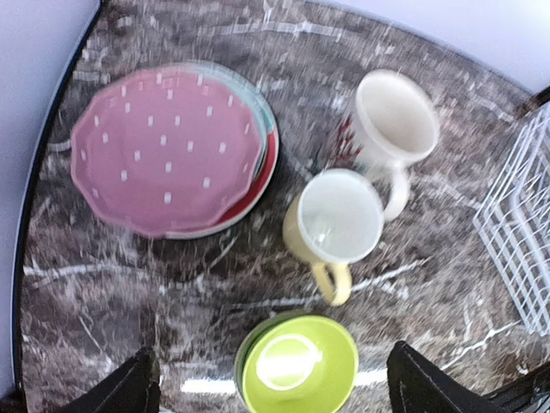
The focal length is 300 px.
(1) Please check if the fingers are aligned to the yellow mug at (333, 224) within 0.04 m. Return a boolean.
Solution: false
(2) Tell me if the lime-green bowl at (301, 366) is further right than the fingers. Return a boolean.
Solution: true
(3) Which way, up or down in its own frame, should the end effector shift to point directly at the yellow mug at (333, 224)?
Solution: down
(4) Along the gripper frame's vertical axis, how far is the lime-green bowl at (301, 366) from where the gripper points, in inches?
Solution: 6.9 in down
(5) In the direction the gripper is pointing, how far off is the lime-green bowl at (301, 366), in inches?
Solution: 4.8 in
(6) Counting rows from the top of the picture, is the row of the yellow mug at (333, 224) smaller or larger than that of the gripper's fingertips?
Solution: smaller
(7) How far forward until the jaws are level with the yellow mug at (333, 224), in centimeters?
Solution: 17.8 cm
